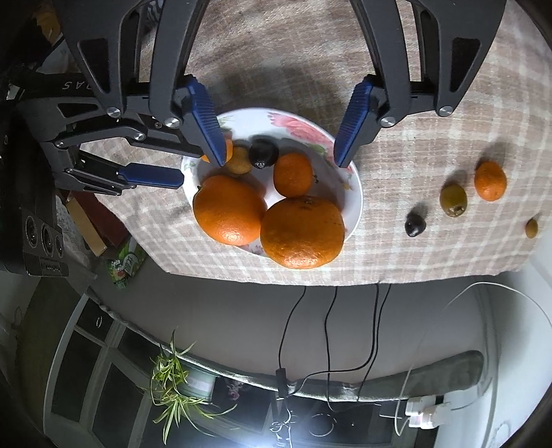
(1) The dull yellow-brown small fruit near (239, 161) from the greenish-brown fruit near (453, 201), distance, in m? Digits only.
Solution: 0.205
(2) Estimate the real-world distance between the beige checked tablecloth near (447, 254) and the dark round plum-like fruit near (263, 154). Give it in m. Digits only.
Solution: 0.274
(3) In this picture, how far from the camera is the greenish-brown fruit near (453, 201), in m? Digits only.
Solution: 0.153
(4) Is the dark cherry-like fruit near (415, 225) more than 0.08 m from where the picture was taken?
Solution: yes
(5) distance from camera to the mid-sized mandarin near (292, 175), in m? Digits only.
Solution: 0.166
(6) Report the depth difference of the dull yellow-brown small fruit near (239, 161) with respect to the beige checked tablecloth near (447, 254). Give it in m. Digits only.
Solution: -0.048
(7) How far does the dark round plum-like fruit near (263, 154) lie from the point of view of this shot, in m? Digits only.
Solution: 0.171
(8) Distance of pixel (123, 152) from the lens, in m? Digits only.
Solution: 0.228
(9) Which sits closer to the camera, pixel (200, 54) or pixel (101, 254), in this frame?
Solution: pixel (200, 54)
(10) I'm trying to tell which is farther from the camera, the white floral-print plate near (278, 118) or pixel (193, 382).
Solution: pixel (193, 382)
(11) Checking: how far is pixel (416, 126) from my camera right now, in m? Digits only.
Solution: 0.138
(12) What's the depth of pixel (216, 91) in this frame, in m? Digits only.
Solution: 0.156
